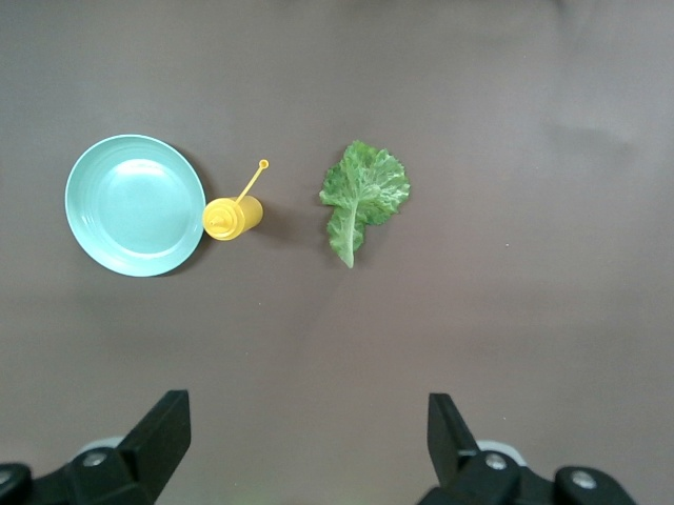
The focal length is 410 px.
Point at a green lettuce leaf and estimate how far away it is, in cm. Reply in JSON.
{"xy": [365, 188], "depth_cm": 57.3}
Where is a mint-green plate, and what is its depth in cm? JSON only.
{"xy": [134, 194], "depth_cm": 58.6}
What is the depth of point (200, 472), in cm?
66.5
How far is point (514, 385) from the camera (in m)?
0.643
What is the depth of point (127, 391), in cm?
64.1
